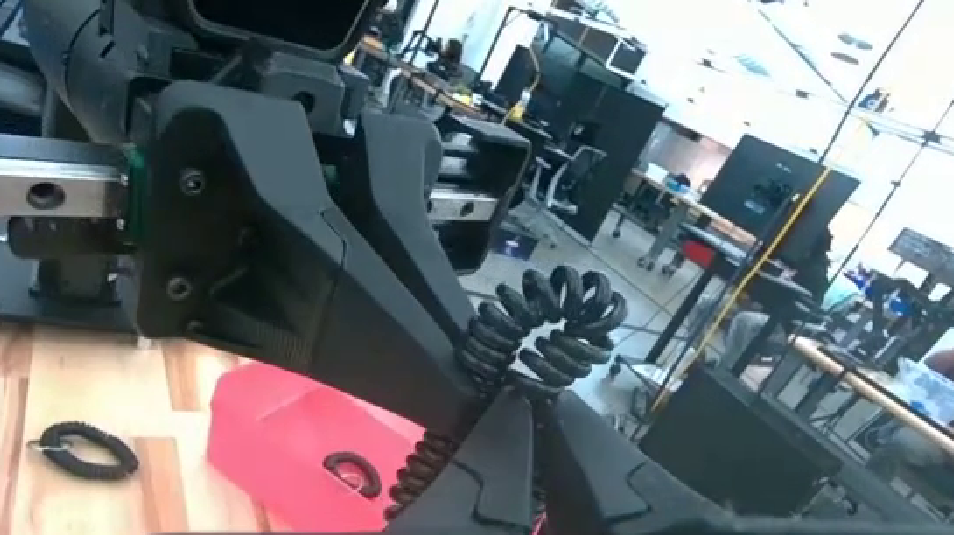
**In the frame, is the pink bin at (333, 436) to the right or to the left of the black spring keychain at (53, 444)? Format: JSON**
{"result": "right"}

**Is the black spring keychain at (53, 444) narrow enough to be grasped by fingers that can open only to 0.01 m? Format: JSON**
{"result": false}

